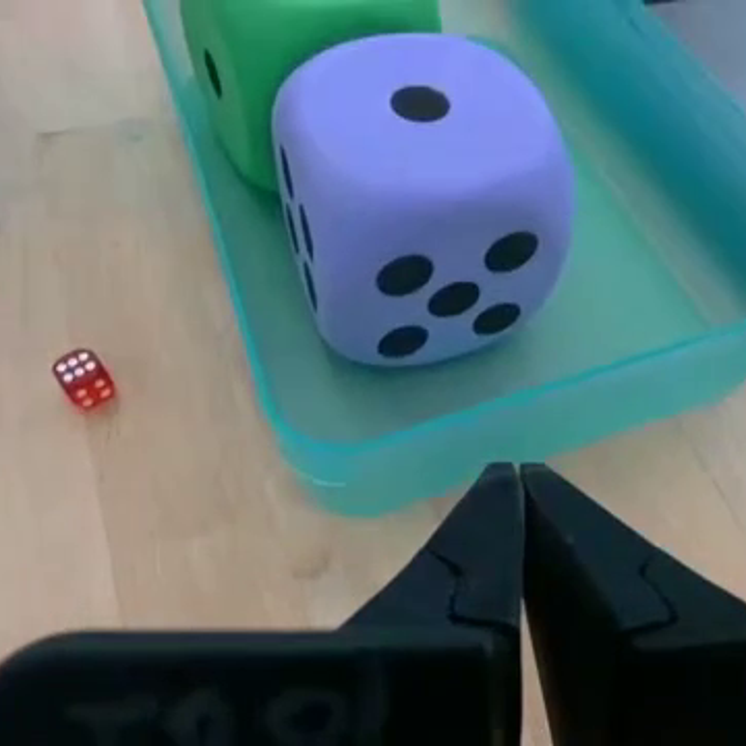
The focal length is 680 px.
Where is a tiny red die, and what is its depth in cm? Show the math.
Position in the image: (83, 380)
Endpoints: (67, 353), (100, 403)
Span in the image = √((100 − 67)² + (403 − 353)²) = 60 px
Actual span ≈ 1.9 cm
Distance from the camera = focal length × actual span / span in the image = 680 × 1.9 / 60 = 21.5 cm
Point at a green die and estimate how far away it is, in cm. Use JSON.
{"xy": [253, 38], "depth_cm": 20.7}
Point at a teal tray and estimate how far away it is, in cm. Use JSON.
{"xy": [720, 260], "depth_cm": 27.5}
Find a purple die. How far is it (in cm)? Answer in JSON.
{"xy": [419, 148], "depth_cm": 17.7}
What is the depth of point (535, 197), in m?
0.181
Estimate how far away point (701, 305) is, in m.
0.269
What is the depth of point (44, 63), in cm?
30.9
